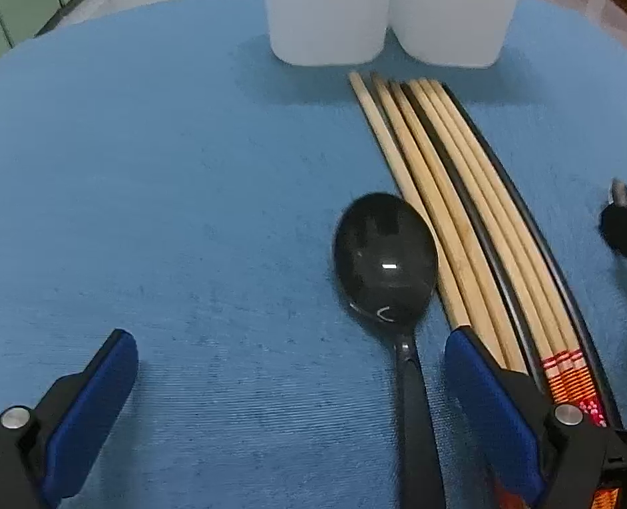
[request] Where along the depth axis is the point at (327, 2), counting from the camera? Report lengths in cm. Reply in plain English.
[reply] The estimated depth of the point at (327, 2) from the camera is 17.8 centimeters.
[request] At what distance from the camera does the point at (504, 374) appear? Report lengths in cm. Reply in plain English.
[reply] From where the picture was taken, the point at (504, 374) is about 9.0 centimeters away.
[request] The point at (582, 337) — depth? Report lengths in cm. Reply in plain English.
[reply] In this image, the depth of the point at (582, 337) is roughly 12.8 centimeters.
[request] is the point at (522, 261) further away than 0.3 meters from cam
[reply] Nope
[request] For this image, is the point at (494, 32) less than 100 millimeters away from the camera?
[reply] Nope
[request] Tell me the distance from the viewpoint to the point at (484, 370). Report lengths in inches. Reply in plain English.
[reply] From where the picture was taken, the point at (484, 370) is about 3.7 inches away.
